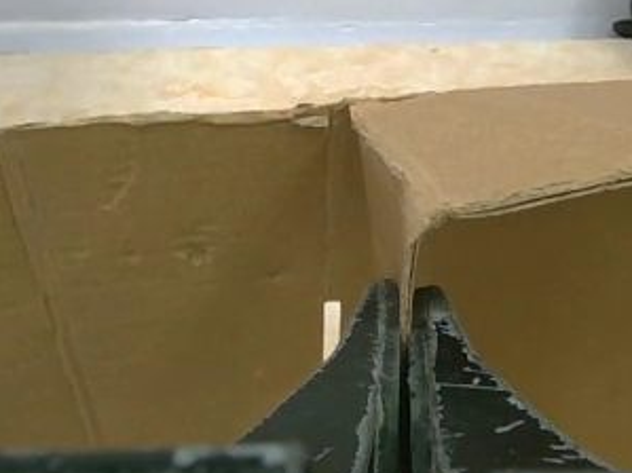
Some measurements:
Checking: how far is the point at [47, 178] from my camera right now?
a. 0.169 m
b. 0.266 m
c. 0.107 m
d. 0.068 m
a
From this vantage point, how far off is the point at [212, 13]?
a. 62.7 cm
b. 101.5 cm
a
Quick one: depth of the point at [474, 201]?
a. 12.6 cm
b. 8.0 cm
a
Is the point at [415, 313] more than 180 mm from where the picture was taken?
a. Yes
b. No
b
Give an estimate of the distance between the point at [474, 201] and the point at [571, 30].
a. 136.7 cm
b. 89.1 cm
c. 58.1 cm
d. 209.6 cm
c
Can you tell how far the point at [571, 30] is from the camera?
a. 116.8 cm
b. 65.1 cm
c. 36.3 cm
b
